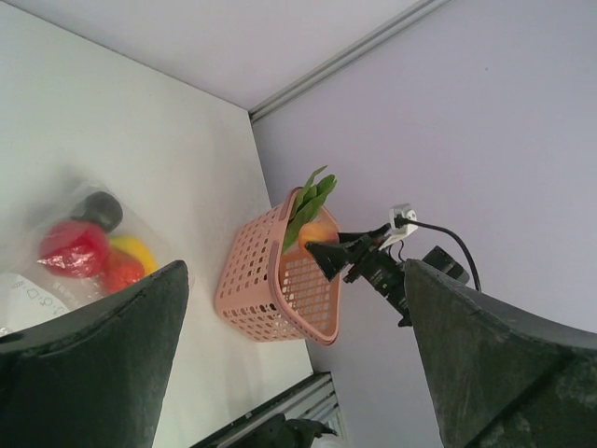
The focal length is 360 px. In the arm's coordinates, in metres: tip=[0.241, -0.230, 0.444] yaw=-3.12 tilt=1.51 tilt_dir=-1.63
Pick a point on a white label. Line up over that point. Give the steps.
White label: at (28, 305)
Where the gripper would land: left of the image
Error right in the image ≈ 0.014 m
Error up in the image ≈ 0.075 m
Image right, in the arm's axes = (cos(yaw), sin(yaw)) = (cos(-3.12), sin(-3.12)) = (-1.000, -0.022)
Image up, in the arm's axes = (-sin(yaw), cos(yaw)) = (0.022, -1.000)
Move = error right * image right + error up * image up = 0.014 * (-1.000, -0.022) + 0.075 * (0.022, -1.000) = (-0.012, -0.075) m
New position = tip + move = (0.241, -0.230) + (-0.012, -0.075) = (0.229, -0.305) m
Length of the move = sqrt((-0.012)^2 + (-0.075)^2) = 0.076 m
Lined up to begin with (within 0.02 m)? 0.076 >= 0.02, so no
